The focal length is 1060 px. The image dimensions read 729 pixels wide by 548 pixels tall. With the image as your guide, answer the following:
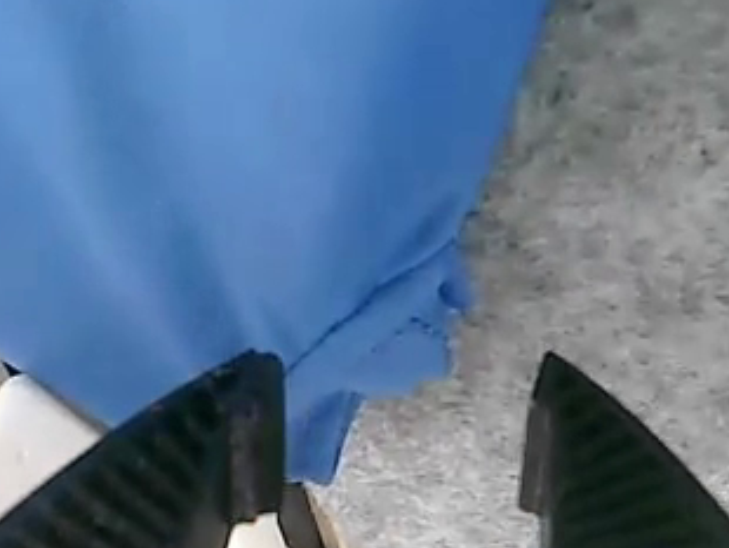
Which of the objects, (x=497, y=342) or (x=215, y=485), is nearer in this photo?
(x=215, y=485)

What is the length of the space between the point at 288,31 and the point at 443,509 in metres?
0.11

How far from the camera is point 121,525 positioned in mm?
100

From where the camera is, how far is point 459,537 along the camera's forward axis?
20.7cm

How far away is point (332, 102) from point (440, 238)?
0.087 feet

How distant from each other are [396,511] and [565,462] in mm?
101

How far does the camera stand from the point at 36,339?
0.18 metres

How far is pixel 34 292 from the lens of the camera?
0.18 m

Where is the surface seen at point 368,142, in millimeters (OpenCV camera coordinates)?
(0, -16, 131)

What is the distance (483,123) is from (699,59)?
27mm

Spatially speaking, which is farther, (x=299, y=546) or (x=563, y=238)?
(x=299, y=546)

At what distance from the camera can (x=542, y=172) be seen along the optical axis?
14.2 centimetres

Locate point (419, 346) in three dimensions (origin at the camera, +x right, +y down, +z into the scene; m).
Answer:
(0.009, 0.011, 0.165)

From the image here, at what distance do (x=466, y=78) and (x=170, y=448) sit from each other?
54mm

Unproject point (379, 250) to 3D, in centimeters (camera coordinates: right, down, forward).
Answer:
(0.2, -0.3, 14.4)

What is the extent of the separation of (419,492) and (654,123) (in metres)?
0.09

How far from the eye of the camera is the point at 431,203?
139 mm

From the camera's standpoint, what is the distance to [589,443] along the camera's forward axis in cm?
11.2

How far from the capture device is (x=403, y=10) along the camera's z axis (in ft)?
0.39

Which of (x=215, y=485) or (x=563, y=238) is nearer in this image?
(x=215, y=485)

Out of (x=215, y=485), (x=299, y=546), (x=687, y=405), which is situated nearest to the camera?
(x=215, y=485)

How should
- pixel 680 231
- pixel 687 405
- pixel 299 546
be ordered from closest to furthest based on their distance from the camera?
pixel 680 231, pixel 687 405, pixel 299 546

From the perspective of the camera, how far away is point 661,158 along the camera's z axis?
0.445 feet
